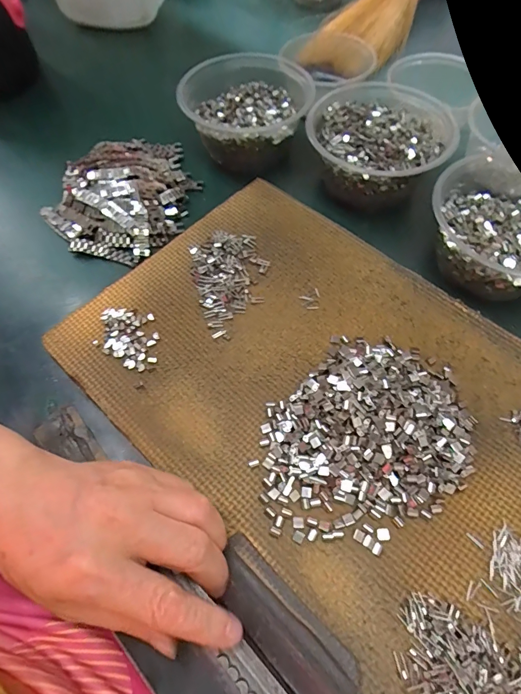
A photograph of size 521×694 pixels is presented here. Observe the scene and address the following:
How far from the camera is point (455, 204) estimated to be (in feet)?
1.119

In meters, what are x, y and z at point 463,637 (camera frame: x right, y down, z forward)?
(0.112, 0.161, 0.217)

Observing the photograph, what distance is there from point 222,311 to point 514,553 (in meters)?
0.260

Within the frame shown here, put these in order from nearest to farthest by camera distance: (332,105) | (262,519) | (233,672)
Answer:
1. (233,672)
2. (262,519)
3. (332,105)

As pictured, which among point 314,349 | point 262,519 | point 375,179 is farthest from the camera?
point 375,179

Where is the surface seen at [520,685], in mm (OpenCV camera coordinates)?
(139, 181, 210)

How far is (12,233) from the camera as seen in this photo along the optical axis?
0.397 meters

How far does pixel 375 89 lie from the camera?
1.289 feet

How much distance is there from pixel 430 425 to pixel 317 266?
16.5 centimetres

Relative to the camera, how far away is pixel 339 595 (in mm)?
235

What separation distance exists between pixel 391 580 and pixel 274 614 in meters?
0.073

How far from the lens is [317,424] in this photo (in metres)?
0.275

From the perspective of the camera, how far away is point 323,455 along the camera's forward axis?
26.5cm

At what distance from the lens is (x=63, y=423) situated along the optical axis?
0.294m

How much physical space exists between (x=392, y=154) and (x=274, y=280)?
0.150 meters

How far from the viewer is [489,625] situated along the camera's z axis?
223mm

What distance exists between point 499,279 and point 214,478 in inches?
10.33

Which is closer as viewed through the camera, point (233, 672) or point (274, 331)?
point (233, 672)

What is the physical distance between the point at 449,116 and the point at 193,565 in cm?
41.8

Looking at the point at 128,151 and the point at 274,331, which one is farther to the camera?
the point at 128,151

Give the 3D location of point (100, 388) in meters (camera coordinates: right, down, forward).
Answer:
(-0.122, 0.032, 0.299)

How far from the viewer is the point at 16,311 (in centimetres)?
35.3

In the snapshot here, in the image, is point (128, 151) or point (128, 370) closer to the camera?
point (128, 370)
